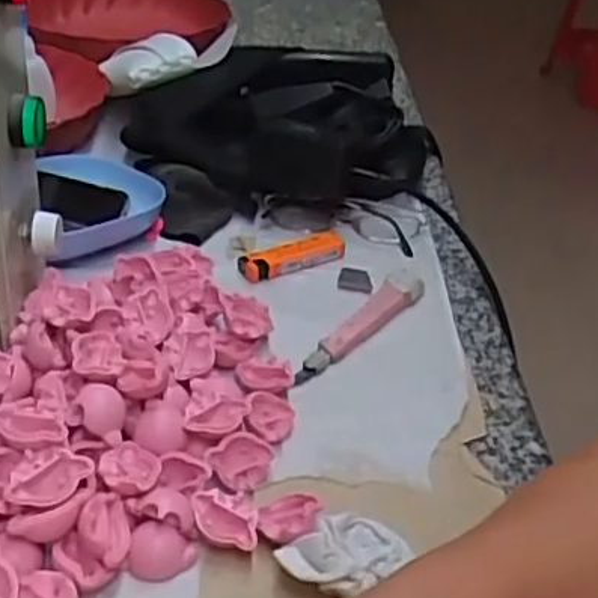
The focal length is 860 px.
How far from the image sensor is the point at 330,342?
1.768ft

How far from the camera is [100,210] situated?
2.270ft

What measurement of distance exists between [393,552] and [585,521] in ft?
0.305

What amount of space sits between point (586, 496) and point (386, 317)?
0.221 m

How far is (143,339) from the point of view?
1.551ft

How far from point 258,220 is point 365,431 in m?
0.233

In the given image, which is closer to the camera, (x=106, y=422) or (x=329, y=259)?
(x=106, y=422)

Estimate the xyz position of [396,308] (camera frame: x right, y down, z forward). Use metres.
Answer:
(0.066, 0.006, 0.578)

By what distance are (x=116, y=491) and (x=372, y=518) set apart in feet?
0.412

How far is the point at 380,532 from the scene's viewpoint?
41.6cm

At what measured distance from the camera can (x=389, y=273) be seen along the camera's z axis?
0.612 m

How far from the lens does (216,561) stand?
0.408m

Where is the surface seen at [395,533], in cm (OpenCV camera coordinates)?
(4.6, 11.2, 41.9)

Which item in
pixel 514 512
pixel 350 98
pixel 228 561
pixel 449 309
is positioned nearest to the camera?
pixel 514 512

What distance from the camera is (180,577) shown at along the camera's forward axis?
400mm

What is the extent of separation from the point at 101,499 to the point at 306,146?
35.6 cm

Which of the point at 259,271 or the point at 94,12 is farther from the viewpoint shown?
the point at 94,12

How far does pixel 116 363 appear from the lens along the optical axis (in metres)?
0.454

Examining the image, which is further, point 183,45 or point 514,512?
point 183,45

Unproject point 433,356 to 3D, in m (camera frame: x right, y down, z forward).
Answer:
(0.084, 0.036, 0.545)

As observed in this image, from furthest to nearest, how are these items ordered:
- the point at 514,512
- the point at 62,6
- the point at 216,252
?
the point at 62,6
the point at 216,252
the point at 514,512

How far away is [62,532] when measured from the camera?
0.386 m

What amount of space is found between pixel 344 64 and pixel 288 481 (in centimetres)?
47.4
